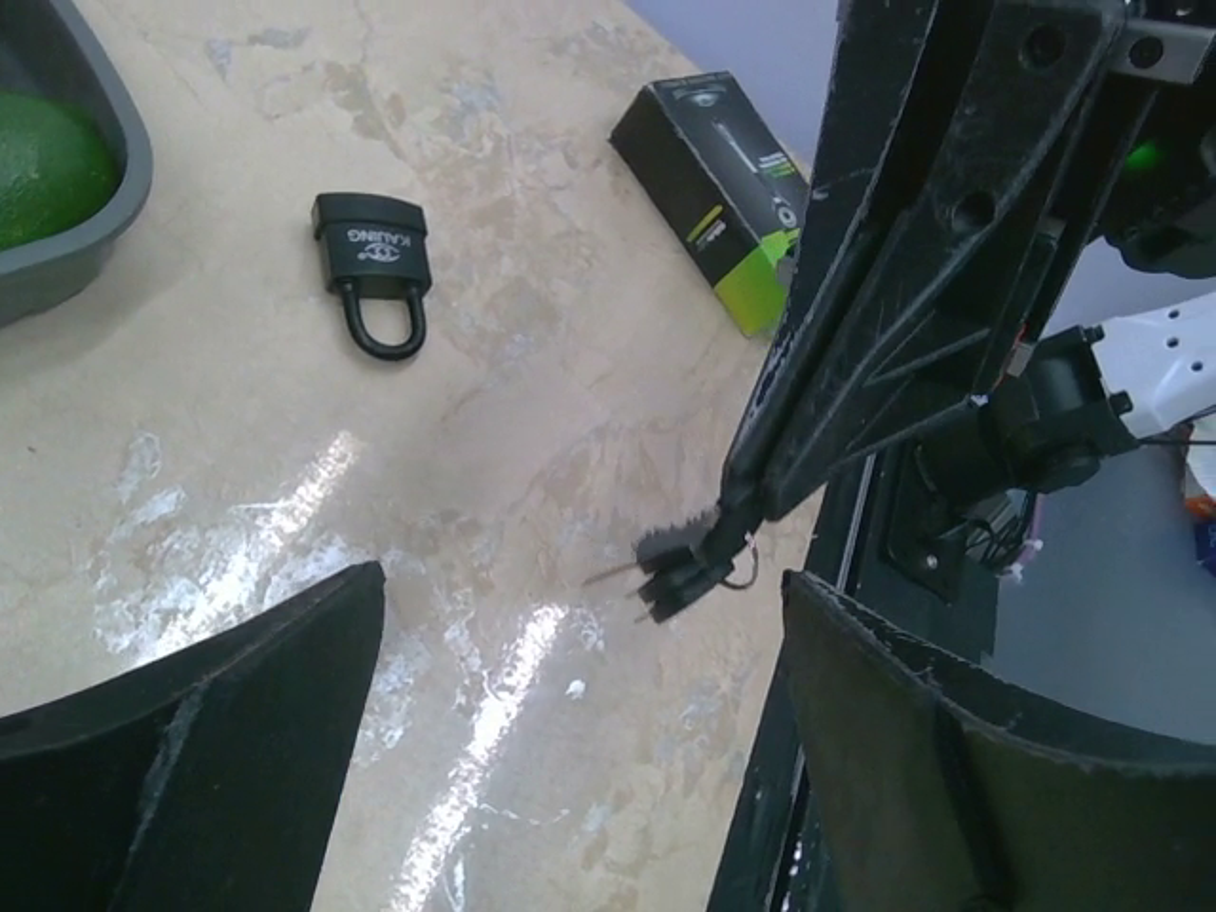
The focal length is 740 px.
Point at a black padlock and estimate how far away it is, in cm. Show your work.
Pixel: (369, 236)
Opposite edges: (366, 194), (380, 357)
Span in pixels = sqrt((380 - 366)**2 + (357 - 194)**2) = 164 px
True span ~ 8.7 cm
Depth = focal length * true span / span in pixels = 740 * 8.7 / 164 = 39.3 cm
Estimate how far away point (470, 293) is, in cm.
42.8
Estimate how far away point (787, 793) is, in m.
0.402
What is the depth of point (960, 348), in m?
0.194
